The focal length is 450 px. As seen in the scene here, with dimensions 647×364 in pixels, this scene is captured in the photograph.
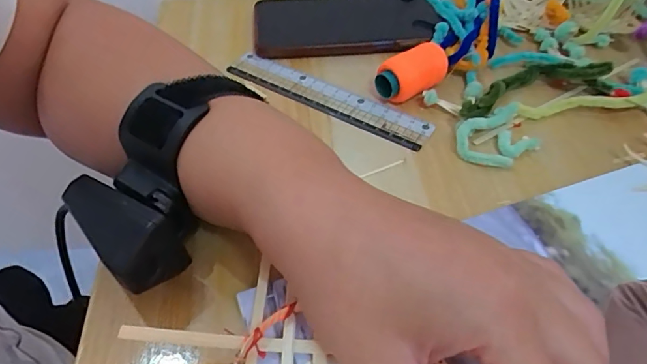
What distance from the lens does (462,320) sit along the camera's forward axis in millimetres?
137

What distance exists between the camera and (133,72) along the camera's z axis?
0.241 metres

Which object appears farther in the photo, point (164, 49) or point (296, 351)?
point (164, 49)

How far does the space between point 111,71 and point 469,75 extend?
237 mm

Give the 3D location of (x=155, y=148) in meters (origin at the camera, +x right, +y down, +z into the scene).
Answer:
(-0.075, -0.015, 0.202)

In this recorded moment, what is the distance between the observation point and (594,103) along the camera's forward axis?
0.310 metres

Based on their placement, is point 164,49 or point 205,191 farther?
point 164,49

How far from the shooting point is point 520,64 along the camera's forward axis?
34.3 cm

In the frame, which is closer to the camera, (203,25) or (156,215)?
(156,215)

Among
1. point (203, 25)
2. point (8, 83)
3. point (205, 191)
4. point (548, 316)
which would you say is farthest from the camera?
point (203, 25)

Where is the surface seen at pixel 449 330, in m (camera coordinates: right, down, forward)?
(0.039, 0.045, 0.138)

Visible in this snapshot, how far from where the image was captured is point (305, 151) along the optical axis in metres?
0.187

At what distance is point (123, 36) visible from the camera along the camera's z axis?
24.9 cm

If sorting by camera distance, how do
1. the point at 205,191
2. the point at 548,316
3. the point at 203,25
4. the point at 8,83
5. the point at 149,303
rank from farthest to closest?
1. the point at 203,25
2. the point at 8,83
3. the point at 149,303
4. the point at 205,191
5. the point at 548,316

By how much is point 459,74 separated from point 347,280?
0.238 m

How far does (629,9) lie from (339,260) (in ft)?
1.260

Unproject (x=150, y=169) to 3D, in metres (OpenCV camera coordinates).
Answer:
(-0.081, -0.006, 0.212)

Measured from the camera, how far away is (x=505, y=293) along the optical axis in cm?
13.7

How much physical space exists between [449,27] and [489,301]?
0.889 ft

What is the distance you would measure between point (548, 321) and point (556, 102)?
21.4 centimetres

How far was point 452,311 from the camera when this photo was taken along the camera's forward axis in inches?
5.44

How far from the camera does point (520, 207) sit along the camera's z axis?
0.808 feet

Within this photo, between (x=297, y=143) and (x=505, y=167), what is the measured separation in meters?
0.150
